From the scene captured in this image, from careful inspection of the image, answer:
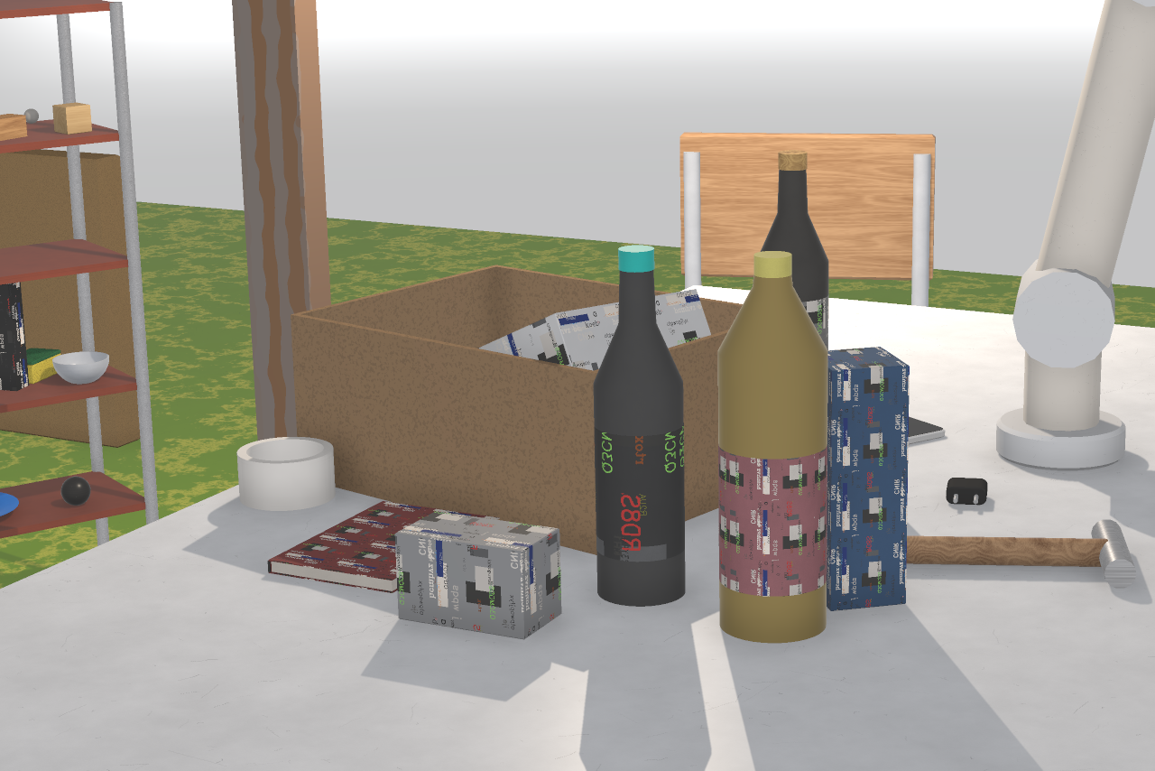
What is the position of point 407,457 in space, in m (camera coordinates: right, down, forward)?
(-0.164, 0.069, 2.225)

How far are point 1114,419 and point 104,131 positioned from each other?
2063mm

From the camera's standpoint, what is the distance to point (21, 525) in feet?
12.733

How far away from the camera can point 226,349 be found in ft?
19.854

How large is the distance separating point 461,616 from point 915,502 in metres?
0.530

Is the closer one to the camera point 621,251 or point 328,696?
point 328,696

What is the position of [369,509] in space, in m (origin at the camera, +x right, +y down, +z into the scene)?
(-0.198, 0.118, 2.189)

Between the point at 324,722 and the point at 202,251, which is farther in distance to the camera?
the point at 202,251

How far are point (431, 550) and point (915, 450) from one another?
26.69 inches

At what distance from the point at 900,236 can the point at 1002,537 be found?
181.9 cm

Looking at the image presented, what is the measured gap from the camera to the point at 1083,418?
2.319 metres

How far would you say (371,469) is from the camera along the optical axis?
226.4 centimetres

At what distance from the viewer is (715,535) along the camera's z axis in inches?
83.89

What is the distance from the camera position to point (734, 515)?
1.850m

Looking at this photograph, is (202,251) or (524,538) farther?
(202,251)

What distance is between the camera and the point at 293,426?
3513mm

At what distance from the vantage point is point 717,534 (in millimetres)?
2136
